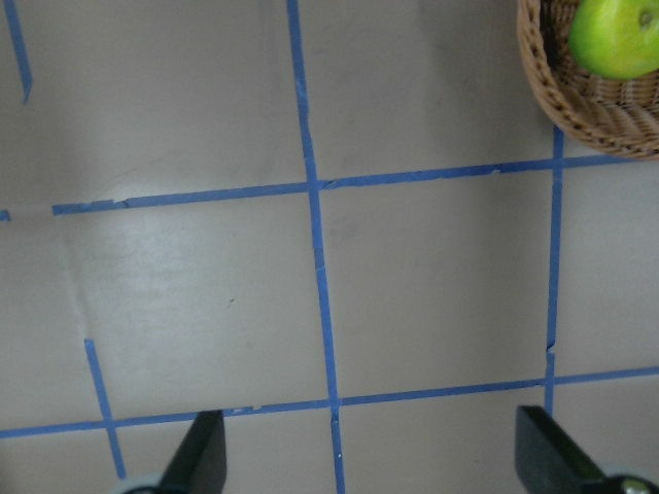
tool tip to the apple located at (614, 33), in tool frame 20.1cm to the right, 19.6cm up, 22.3cm forward
